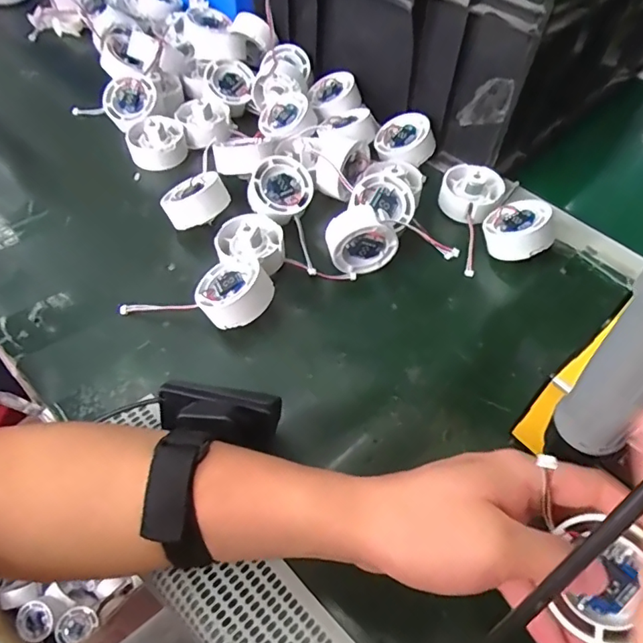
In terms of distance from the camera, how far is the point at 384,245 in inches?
16.41

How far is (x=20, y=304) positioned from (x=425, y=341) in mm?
312

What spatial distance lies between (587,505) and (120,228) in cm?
42.1

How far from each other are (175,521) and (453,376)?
8.58 inches

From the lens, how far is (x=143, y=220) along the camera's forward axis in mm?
476

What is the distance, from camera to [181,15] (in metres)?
0.62

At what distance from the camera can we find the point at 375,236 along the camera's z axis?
408mm

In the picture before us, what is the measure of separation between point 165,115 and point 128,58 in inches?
3.41

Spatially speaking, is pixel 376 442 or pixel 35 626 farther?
pixel 35 626

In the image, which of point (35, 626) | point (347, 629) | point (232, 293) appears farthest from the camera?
point (35, 626)

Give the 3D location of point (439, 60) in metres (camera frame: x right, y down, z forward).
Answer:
(0.104, -0.230, 0.463)

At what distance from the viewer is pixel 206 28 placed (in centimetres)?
61.4

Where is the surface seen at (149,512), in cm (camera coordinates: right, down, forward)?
(-8.2, 9.1, 24.4)

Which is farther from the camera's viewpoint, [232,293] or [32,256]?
[32,256]

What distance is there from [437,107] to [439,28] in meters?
0.07

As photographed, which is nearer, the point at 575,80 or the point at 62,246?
the point at 62,246

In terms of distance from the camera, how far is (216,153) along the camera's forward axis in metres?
0.49

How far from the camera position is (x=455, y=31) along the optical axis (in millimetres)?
433

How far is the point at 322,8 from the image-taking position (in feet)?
1.74

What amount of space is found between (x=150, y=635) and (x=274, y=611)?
0.28m

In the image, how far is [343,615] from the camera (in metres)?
0.28

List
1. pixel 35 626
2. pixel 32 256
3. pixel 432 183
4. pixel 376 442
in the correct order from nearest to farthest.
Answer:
pixel 376 442 → pixel 32 256 → pixel 432 183 → pixel 35 626

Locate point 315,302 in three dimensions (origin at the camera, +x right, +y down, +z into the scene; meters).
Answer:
(-0.005, -0.015, 0.417)
